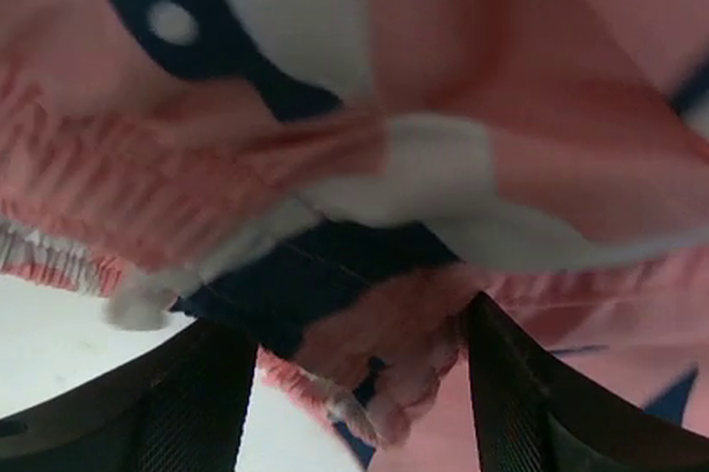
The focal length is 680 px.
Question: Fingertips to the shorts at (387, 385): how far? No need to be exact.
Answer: 2 cm

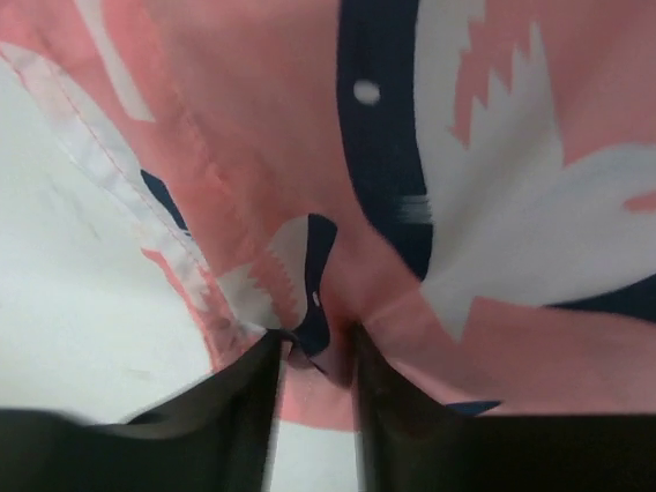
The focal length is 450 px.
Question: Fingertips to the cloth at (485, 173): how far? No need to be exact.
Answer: 7 cm

